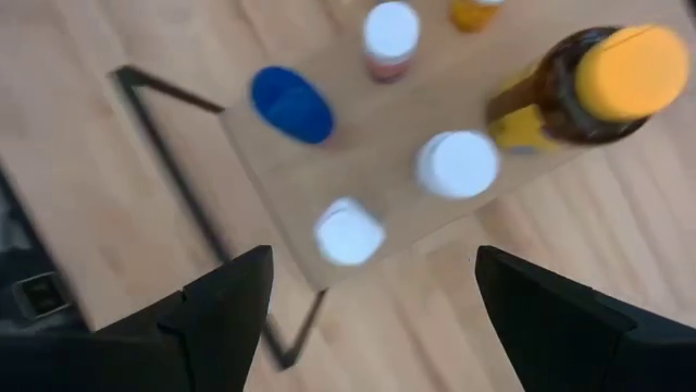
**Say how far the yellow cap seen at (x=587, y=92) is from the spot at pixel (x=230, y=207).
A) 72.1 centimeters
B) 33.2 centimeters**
B)

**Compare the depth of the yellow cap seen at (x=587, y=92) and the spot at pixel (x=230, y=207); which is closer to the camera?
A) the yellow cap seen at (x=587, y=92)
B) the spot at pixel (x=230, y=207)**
A)

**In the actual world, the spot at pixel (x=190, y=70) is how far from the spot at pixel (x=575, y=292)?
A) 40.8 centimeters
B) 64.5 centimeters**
A)

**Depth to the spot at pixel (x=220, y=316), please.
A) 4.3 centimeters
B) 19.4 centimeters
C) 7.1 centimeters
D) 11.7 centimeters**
C)

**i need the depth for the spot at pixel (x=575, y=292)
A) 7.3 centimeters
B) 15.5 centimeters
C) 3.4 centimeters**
A)

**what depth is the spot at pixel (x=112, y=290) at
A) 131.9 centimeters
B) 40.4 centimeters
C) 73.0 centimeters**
B)

